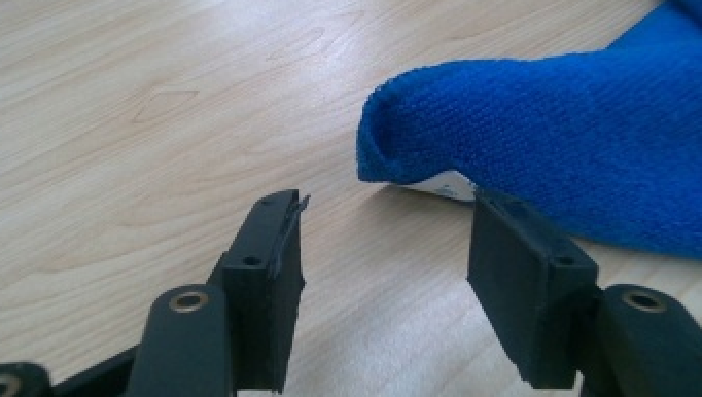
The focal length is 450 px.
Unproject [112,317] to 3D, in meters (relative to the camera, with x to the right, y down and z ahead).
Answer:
(-0.076, 0.038, 0.140)

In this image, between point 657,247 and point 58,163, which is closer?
point 657,247

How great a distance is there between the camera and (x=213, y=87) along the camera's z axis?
0.207m

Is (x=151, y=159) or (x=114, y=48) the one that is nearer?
(x=151, y=159)

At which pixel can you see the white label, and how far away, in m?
(443, 188), 0.154 m

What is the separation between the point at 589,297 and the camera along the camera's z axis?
72 mm

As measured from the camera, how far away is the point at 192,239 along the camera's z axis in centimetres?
15.7

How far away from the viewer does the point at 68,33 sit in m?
0.240

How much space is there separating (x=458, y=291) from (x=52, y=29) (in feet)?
0.843

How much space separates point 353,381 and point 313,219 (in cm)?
5.8

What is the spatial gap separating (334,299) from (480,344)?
46 mm

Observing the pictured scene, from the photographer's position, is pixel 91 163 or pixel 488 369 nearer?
pixel 488 369

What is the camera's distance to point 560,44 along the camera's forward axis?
8.51 inches

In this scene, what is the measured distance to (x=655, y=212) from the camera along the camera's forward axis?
0.141m

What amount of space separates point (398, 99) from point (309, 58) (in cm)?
8.9

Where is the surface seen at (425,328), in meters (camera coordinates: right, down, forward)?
(0.022, 0.039, 0.134)

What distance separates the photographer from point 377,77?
0.678 feet

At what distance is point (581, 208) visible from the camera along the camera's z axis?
145 millimetres
